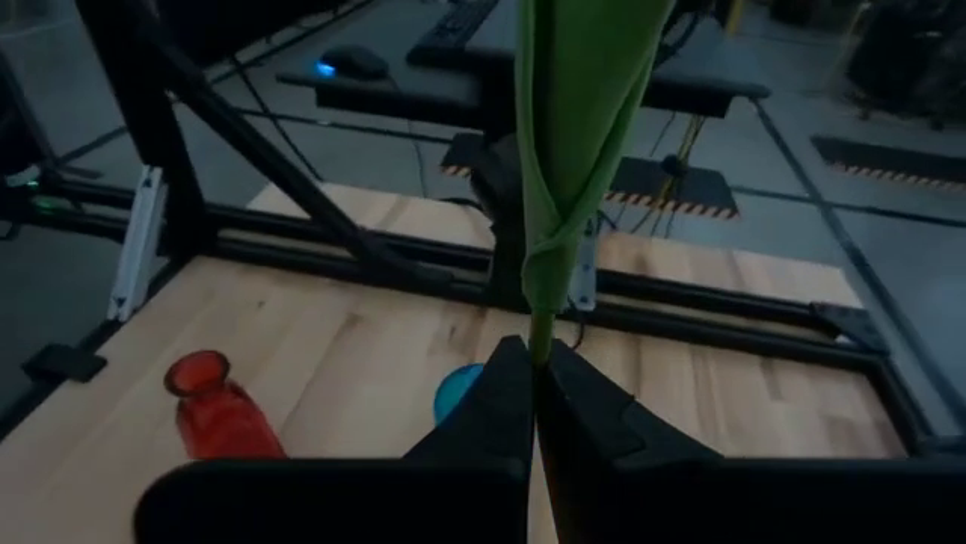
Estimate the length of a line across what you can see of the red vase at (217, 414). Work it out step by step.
Actual span ≈ 4.7 cm
Edge pixels: (181, 433), (249, 399)
Span in the image = √((249 − 181)² + (433 − 399)²) = 76 px
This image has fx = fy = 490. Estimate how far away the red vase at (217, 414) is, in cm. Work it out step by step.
Distance from the camera = focal length × actual span / span in the image = 490 × 4.7 / 76 = 30.3 cm
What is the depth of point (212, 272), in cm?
52.0
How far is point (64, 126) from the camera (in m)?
2.401
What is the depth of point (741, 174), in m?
2.599
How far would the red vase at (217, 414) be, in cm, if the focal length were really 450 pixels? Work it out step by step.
Distance from the camera = focal length × actual span / span in the image = 450 × 4.7 / 76 = 27.8 cm
